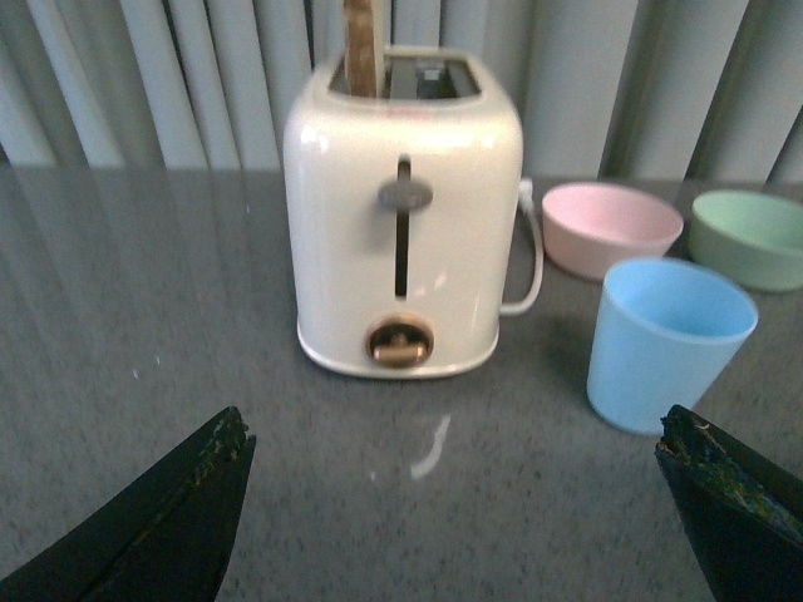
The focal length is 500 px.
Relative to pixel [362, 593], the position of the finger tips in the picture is higher.
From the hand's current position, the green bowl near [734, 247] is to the right.
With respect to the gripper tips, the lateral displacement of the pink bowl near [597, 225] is 18 cm to the right.
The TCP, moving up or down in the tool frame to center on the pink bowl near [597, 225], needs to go 10 cm down.
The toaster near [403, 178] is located 15 cm from the end effector's fingertips.
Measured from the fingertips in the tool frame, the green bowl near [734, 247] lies 26 cm to the right, 9 cm down and 29 cm forward.
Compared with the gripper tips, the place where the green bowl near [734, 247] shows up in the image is higher.
